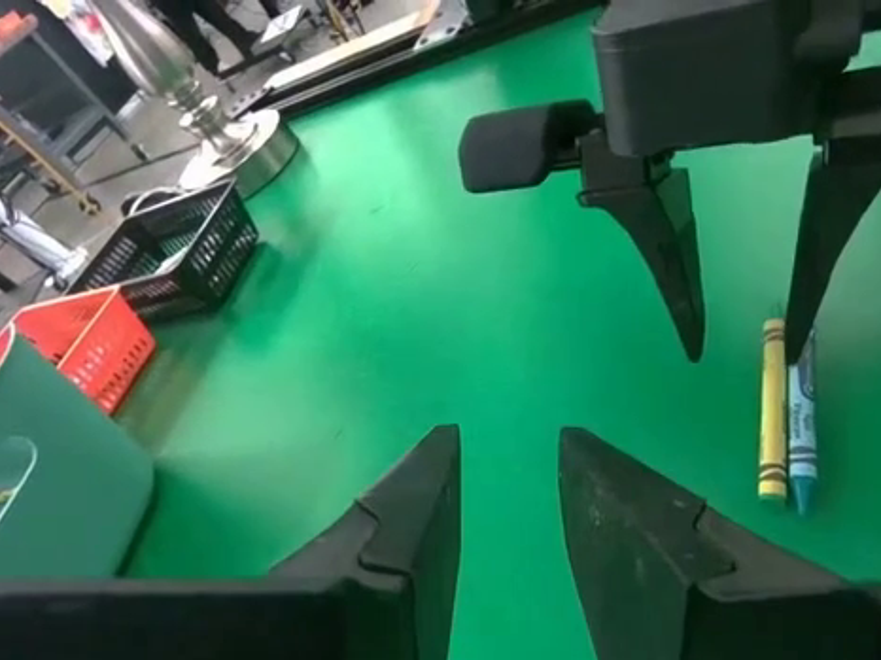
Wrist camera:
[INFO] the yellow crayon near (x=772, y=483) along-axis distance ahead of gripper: 79 mm
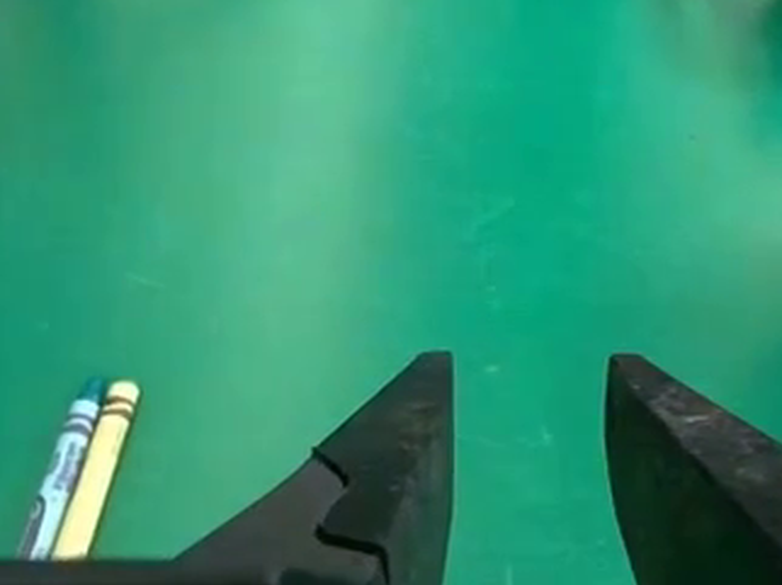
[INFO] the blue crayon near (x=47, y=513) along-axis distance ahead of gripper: 79 mm
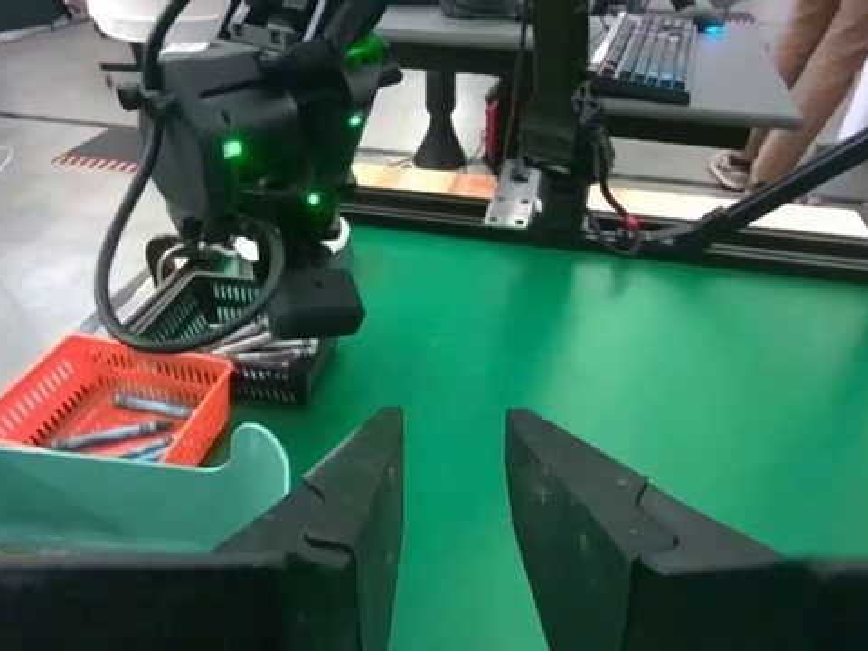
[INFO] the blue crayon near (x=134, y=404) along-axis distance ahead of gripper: 327 mm
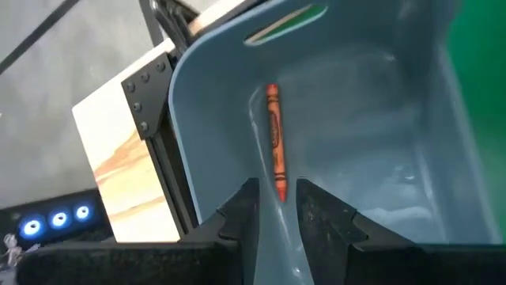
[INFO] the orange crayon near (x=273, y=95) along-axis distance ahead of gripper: 105 mm
